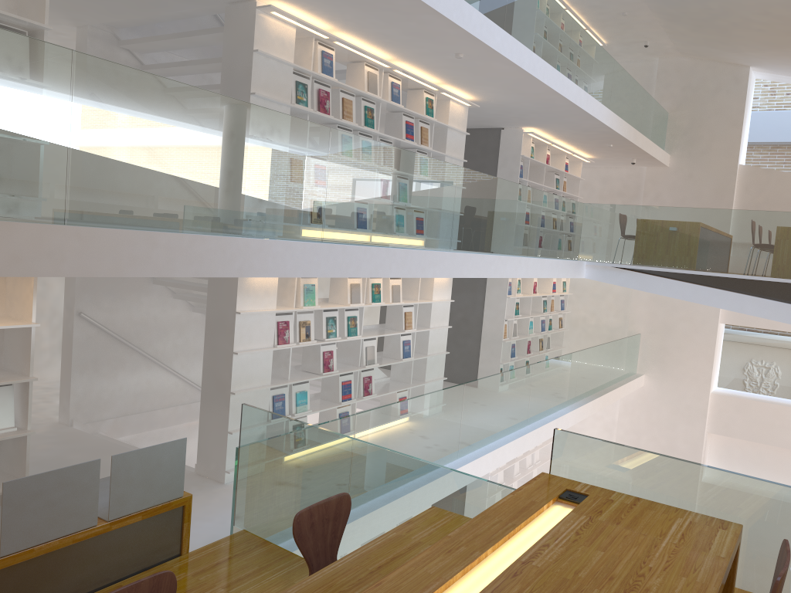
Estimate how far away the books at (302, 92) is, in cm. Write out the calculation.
Edges: (301, 81), (302, 105)
Physical size ≈ 20.6 cm
Size in pixels = sqrt((302 - 301)^2 + (105 - 81)^2) = 24 px
Focal length ≈ 690 px
Depth = focal length * physical size / size in pixels = 690 * 20.6 / 24 = 592.3 cm
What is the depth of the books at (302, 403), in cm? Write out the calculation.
Edges: (301, 390), (301, 413)
Physical size ≈ 21.1 cm
Size in pixels = 413 - 390 = 23 px
Depth = focal length * physical size / size in pixels = 690 * 21.1 / 23 = 633.0 cm
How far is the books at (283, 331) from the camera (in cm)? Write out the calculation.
Edges: (283, 320), (283, 344)
Physical size ≈ 21.3 cm
Size in pixels = 344 - 320 = 24 px
Depth = focal length * physical size / size in pixels = 690 * 21.3 / 24 = 612.4 cm
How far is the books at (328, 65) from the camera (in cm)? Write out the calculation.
Edges: (327, 51), (327, 75)
Physical size ≈ 21.3 cm
Size in pixels = 75 - 51 = 24 px
Depth = focal length * physical size / size in pixels = 690 * 21.3 / 24 = 612.4 cm
